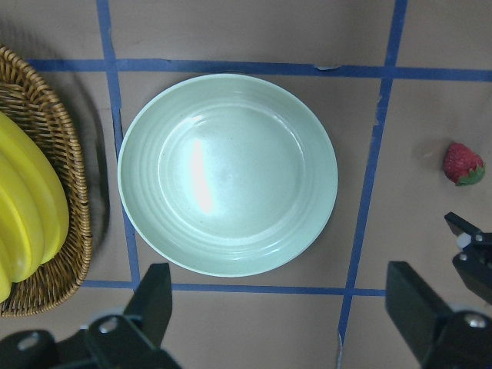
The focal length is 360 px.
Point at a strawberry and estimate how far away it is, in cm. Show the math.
Location: (463, 167)
Endpoints: (452, 180), (473, 152)
Span in the image = sqrt((473 - 452)^2 + (180 - 152)^2) = 35 px
Physical span: about 2.9 cm
Distance from the camera = focal length * physical span / span in the image = 360 * 2.9 / 35 = 29.8 cm
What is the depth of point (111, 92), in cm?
31.4
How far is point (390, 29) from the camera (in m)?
0.292
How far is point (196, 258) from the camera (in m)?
0.361
